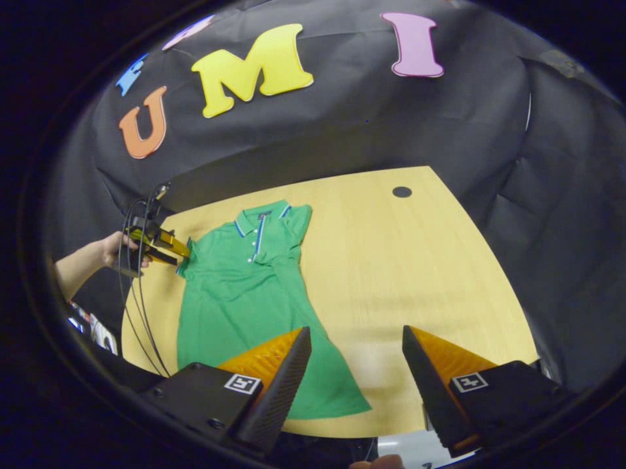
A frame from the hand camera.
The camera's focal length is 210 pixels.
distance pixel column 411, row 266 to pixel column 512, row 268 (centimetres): 71.2
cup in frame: no
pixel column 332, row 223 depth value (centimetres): 50.5
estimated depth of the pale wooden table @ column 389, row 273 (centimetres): 35.8
